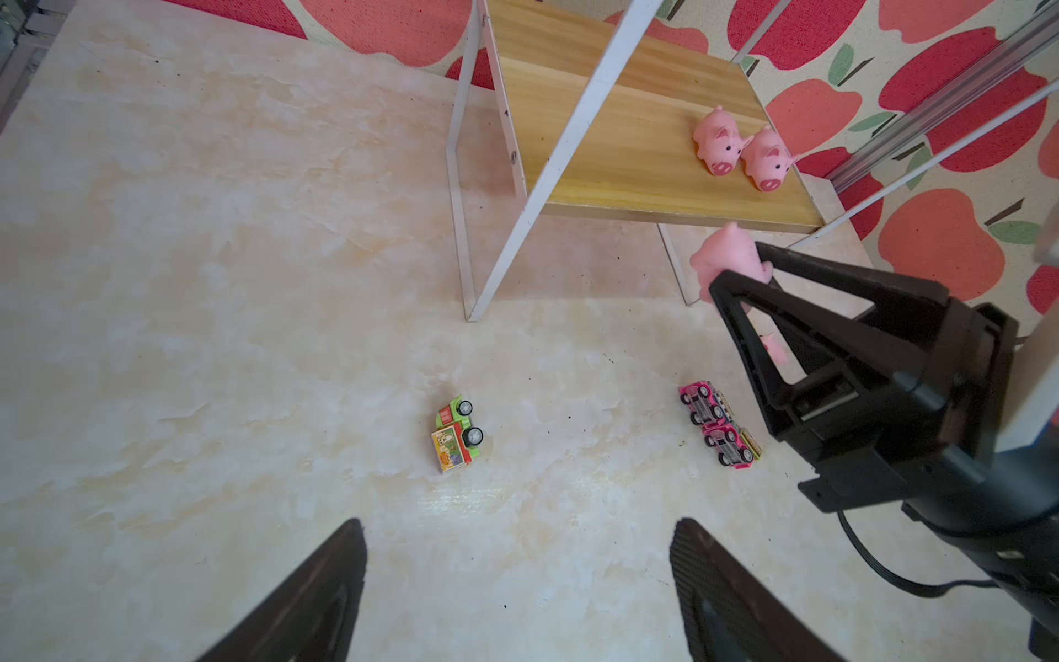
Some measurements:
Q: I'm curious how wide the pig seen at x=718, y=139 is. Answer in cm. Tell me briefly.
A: 4.3 cm or so.
